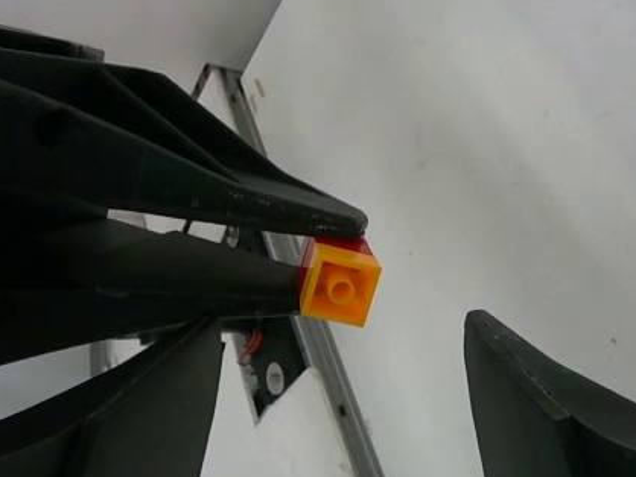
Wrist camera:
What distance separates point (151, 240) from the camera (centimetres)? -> 16.3
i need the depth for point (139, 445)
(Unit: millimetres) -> 97
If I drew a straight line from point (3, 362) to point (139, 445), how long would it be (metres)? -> 0.052
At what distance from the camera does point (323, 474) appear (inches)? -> 19.9
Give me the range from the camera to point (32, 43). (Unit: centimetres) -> 16.0
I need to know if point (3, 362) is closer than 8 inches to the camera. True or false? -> True.
